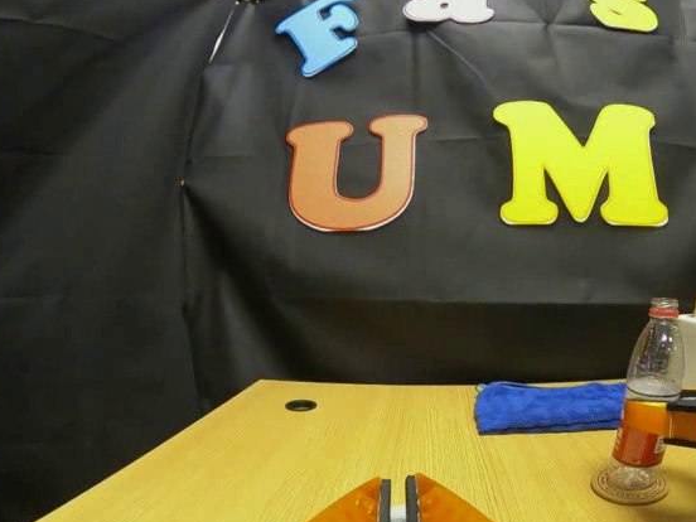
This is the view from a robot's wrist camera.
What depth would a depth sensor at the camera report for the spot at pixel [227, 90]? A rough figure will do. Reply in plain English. Seen from the camera, the spot at pixel [227, 90] lies at a depth of 92 centimetres.
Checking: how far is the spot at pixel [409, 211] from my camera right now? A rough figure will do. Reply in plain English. The estimated depth of the spot at pixel [409, 211] from the camera is 75 centimetres.
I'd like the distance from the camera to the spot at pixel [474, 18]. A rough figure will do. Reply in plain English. From where the picture was taken, the spot at pixel [474, 18] is about 75 centimetres away.
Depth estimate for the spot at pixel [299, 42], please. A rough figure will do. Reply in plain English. Relative to the camera, the spot at pixel [299, 42] sits at a depth of 91 centimetres.
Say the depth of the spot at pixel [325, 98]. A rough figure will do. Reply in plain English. Along the camera's viewing axis, the spot at pixel [325, 98] is 85 centimetres out.
